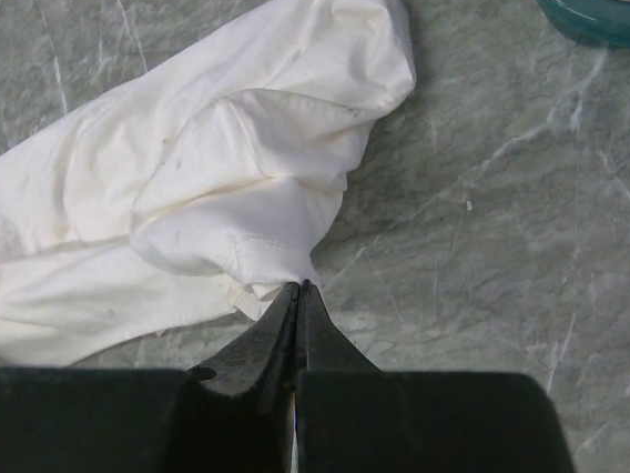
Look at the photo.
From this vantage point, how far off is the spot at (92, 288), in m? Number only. 0.369
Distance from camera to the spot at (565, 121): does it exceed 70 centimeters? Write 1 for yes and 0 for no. 0
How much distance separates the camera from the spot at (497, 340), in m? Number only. 0.303
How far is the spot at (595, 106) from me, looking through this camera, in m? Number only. 0.294
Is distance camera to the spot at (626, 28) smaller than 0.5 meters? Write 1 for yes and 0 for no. 1
